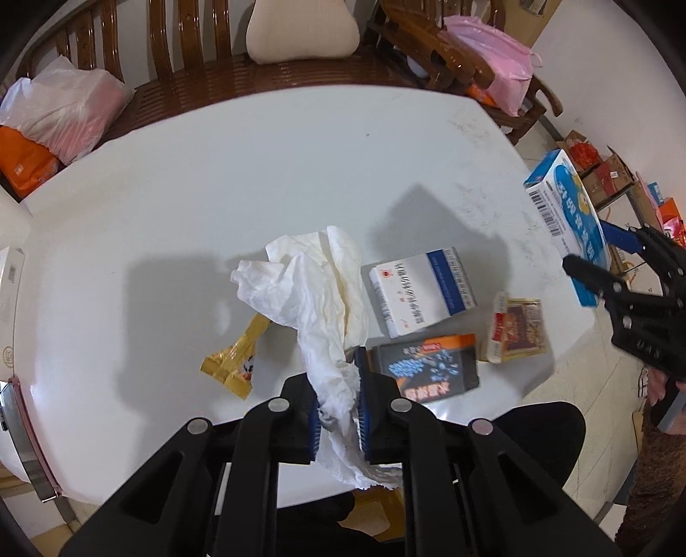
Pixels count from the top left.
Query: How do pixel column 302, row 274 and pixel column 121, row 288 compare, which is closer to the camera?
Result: pixel column 302, row 274
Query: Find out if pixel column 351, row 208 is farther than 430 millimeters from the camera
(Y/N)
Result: N
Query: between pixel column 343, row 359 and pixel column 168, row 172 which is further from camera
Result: pixel column 168, row 172
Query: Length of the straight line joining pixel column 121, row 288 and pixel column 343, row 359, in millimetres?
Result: 229
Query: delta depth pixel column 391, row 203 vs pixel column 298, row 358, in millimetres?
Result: 57
